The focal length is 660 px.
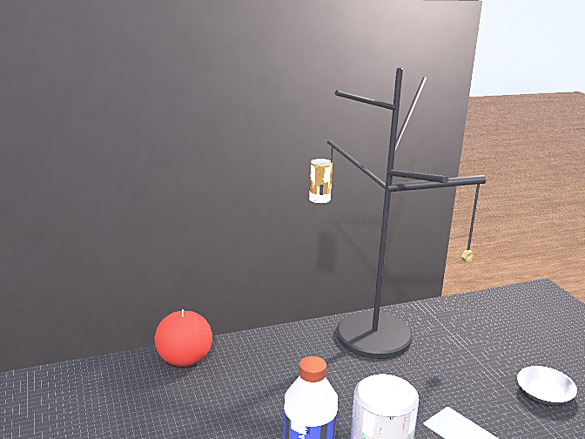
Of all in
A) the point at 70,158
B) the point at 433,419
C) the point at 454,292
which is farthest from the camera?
the point at 454,292

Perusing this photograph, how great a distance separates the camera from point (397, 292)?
1605mm

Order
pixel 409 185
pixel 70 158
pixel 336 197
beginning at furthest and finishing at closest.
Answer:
1. pixel 336 197
2. pixel 70 158
3. pixel 409 185

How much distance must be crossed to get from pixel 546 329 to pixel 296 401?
548mm

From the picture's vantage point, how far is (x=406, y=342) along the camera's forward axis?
3.342ft

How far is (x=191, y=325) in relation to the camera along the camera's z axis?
0.94 metres

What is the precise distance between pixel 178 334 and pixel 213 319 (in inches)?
20.74

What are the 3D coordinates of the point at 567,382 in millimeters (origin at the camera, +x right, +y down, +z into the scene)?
(392, 233, 935)

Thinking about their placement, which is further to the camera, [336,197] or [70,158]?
[336,197]

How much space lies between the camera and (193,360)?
94.7 cm

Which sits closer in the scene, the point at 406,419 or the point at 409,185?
the point at 406,419

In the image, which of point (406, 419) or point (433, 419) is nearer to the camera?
point (406, 419)

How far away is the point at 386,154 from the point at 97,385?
2.588 feet

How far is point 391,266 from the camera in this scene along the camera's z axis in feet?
5.14

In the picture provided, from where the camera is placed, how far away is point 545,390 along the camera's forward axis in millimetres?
934

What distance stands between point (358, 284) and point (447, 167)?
0.34 meters

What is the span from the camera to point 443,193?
153.5cm

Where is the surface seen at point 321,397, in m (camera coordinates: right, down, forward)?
(0.032, 0.196, 0.730)

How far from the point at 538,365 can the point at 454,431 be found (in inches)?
8.66

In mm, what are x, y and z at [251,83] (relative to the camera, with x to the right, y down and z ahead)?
(-79, -261, 1277)

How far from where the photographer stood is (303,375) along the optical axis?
2.390ft

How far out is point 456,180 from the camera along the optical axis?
933mm

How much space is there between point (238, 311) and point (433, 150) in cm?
56.3
